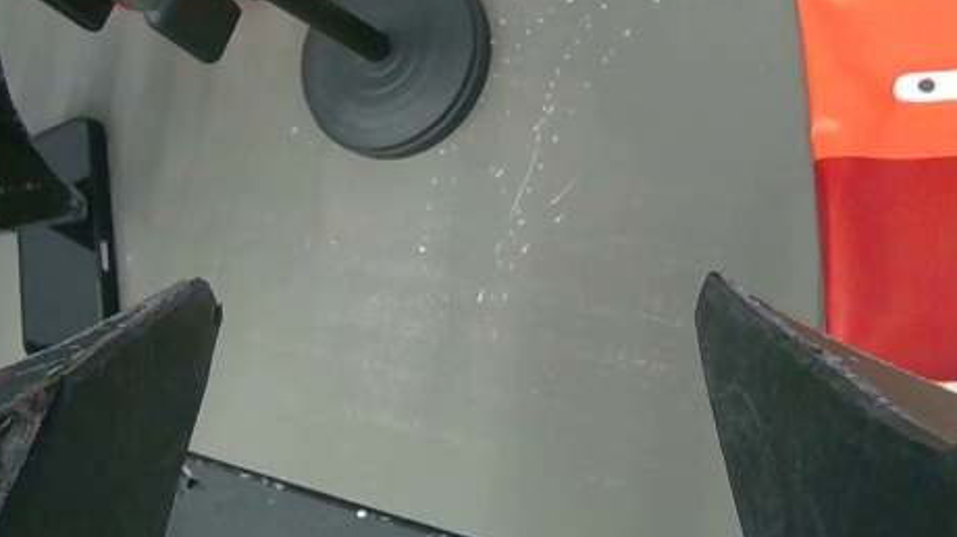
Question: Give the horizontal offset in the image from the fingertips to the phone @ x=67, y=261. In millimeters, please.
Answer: 256 to the left

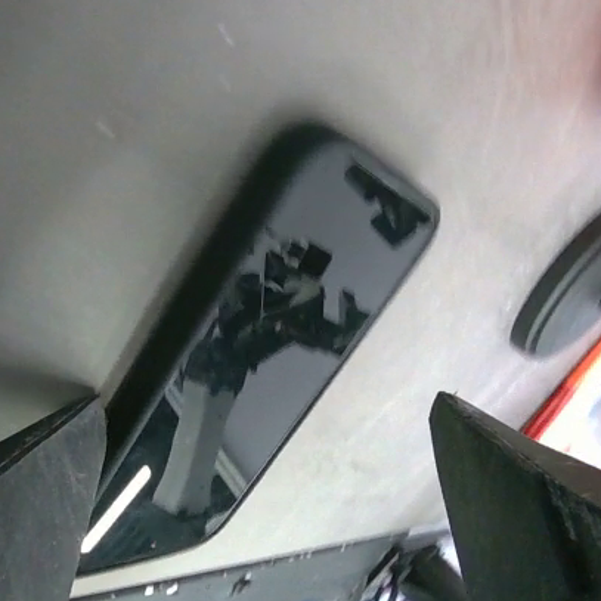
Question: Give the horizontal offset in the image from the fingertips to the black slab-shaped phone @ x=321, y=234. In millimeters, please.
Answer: 14 to the right

